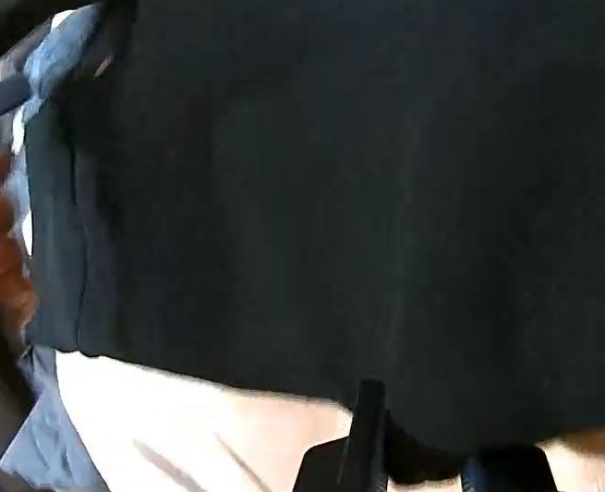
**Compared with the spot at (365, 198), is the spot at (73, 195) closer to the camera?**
no

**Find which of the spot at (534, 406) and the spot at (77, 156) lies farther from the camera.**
the spot at (77, 156)

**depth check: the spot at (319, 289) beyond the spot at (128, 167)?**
no

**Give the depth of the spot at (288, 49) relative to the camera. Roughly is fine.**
approx. 16 centimeters

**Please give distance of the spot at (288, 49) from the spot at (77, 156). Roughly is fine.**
approx. 17 centimeters

